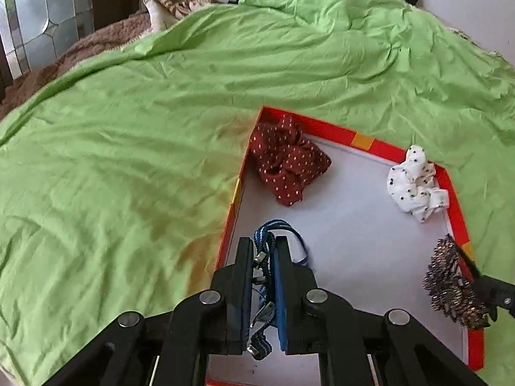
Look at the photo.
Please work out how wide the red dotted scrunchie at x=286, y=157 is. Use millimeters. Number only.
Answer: 70
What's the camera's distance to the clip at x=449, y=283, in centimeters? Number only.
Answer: 16.7
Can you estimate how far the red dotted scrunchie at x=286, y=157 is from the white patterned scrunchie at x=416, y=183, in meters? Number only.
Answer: 0.150
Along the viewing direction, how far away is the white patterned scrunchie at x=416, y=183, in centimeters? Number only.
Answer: 25.4
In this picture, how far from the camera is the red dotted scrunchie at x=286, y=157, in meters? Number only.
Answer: 0.236
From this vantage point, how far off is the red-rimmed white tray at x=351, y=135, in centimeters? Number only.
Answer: 29.6
